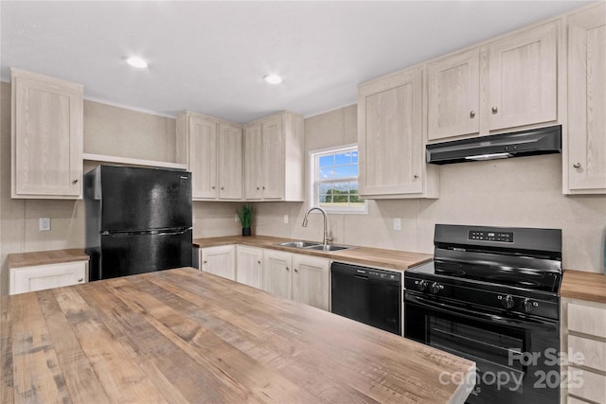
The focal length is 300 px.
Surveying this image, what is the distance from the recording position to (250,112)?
3.65 meters

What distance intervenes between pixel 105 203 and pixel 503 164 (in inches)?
127

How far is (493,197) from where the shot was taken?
2.30 meters

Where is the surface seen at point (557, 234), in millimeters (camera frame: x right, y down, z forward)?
(1655, 210, 1965)

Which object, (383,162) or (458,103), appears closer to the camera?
(458,103)

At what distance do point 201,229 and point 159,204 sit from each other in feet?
3.86

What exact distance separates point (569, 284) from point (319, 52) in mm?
2124

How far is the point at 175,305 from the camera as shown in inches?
47.1

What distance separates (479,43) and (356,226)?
1.89 m

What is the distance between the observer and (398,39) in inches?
81.3

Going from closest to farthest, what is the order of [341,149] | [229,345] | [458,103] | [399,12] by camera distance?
[229,345]
[399,12]
[458,103]
[341,149]

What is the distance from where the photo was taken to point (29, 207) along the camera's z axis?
2824mm

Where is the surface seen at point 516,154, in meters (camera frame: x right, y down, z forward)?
(1.45, -0.32, 2.05)

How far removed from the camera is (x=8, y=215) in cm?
273

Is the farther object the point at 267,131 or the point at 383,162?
the point at 267,131

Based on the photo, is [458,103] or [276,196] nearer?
[458,103]

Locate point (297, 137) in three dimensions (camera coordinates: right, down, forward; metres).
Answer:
(-0.06, -0.80, 3.74)

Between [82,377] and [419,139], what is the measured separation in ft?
7.90

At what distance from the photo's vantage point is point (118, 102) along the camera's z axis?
3314mm

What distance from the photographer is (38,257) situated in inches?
101

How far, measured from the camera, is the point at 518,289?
64.7 inches

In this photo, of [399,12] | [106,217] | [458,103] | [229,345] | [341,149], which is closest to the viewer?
[229,345]

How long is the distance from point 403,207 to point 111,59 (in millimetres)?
2753
